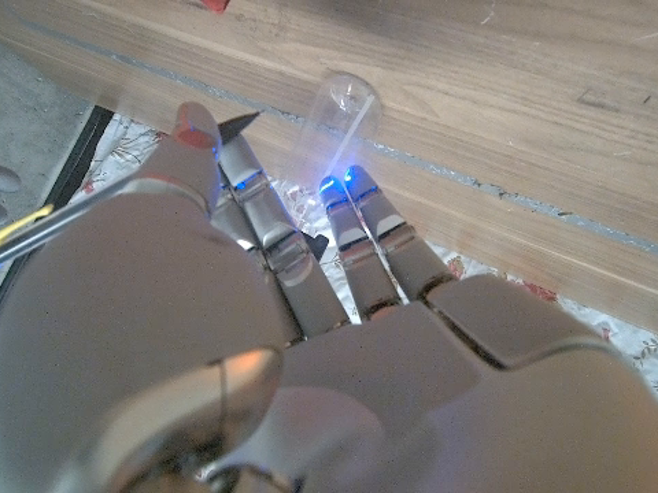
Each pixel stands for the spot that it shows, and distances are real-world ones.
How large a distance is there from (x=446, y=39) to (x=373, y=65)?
0.06 metres

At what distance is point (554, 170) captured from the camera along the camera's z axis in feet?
0.81

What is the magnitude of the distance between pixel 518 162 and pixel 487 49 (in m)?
0.11

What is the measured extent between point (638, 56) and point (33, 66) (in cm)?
92.0

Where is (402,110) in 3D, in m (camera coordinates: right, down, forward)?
(0.061, -0.105, 0.261)

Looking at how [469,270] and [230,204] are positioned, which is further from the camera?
[469,270]

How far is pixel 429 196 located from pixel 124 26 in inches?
15.24

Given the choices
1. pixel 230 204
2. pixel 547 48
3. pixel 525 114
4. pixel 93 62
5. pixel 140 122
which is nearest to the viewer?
pixel 230 204

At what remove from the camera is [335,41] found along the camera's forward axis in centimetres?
22.3

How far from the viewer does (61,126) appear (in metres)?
0.71

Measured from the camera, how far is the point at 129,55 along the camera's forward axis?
391 millimetres

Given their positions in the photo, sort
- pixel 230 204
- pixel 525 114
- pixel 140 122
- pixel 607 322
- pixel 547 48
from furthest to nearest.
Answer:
pixel 140 122
pixel 607 322
pixel 525 114
pixel 547 48
pixel 230 204

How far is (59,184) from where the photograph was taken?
0.73m

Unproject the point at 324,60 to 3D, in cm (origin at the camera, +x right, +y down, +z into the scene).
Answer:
(-0.4, -13.5, 24.6)

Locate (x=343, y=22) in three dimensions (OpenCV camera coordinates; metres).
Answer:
(0.009, -0.135, 0.205)

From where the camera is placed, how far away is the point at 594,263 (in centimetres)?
36.5

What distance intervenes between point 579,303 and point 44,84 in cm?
111.5

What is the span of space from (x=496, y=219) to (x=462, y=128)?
0.17m

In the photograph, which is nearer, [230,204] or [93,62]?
[230,204]

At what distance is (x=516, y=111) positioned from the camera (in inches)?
8.26

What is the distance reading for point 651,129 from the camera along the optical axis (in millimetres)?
181

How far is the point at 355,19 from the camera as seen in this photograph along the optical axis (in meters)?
0.20
